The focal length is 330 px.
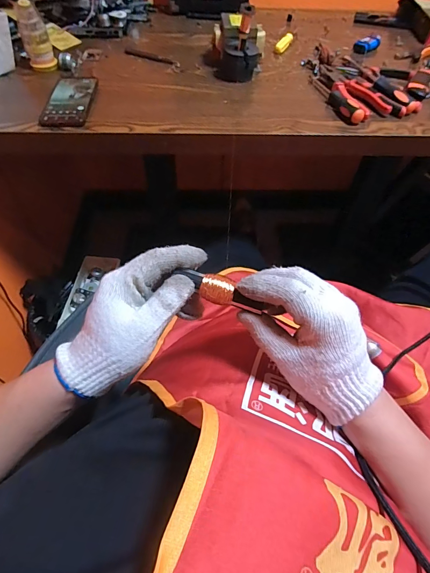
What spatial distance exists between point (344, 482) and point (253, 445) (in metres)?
0.100

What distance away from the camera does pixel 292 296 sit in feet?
0.881

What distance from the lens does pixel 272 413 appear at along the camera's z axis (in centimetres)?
28.4

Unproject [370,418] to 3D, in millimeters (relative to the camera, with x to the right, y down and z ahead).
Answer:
(133, 113, 283)

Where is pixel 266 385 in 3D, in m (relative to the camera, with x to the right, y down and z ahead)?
(0.048, 0.093, 0.312)

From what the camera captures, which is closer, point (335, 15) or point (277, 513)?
point (277, 513)

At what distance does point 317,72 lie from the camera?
26.48 inches

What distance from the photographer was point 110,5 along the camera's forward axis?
784mm

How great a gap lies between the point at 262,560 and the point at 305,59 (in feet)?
2.752

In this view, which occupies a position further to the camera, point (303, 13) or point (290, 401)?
point (303, 13)

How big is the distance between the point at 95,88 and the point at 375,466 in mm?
704

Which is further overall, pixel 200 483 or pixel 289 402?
pixel 289 402

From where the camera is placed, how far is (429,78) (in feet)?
2.189

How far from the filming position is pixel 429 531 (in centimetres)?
27.7

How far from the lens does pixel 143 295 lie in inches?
11.98

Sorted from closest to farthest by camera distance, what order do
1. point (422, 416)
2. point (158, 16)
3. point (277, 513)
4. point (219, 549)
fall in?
1. point (219, 549)
2. point (277, 513)
3. point (422, 416)
4. point (158, 16)

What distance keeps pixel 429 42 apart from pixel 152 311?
94.1cm

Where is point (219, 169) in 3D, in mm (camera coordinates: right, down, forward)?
(16, -472, 1327)

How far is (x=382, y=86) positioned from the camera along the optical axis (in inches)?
24.09

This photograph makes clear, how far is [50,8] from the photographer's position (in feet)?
2.447

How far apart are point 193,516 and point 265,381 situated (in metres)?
0.170

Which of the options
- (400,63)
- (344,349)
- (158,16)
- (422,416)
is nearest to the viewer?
(344,349)

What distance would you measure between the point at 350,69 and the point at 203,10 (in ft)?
1.386
